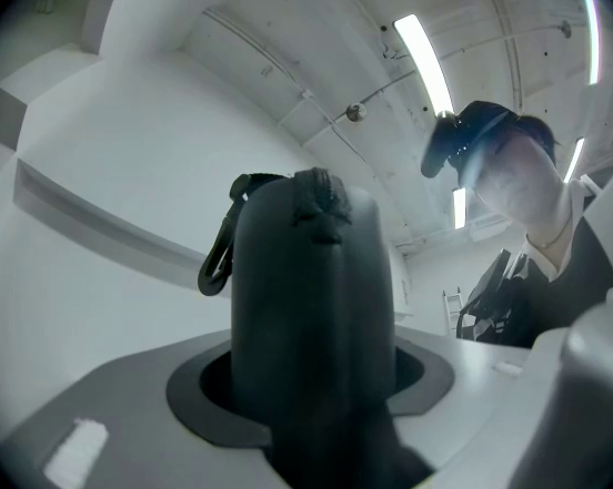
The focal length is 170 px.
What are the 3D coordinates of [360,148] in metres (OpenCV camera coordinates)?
(0.701, -1.285, 1.969)

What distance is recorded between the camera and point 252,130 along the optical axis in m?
1.300

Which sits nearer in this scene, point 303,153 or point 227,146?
point 227,146

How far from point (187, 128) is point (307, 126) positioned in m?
1.274

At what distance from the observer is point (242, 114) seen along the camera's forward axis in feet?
4.128

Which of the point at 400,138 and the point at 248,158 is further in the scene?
the point at 400,138

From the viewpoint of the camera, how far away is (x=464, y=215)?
229.0 centimetres

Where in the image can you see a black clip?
[217, 260]

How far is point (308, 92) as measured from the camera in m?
1.245

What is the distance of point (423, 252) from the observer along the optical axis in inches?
145.65

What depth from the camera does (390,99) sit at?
139.5 centimetres

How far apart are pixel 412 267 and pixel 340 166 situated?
3260 mm

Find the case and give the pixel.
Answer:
(312,296)

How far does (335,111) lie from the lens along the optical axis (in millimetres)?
1554

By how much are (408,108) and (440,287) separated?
3632mm

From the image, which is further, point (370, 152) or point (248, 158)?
point (370, 152)

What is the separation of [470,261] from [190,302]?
4702mm

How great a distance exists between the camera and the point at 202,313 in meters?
0.764

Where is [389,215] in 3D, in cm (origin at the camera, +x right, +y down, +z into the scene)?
(151.6, -53.5, 284.5)
